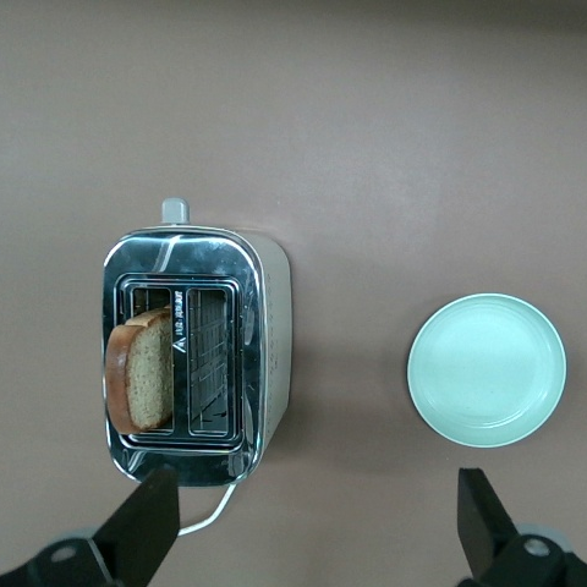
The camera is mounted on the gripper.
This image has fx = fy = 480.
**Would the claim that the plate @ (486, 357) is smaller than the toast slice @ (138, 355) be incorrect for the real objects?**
Yes

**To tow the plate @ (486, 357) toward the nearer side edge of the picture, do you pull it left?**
No

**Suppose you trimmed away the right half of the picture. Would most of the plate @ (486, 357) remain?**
No

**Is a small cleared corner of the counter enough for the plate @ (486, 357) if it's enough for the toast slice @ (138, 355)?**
No

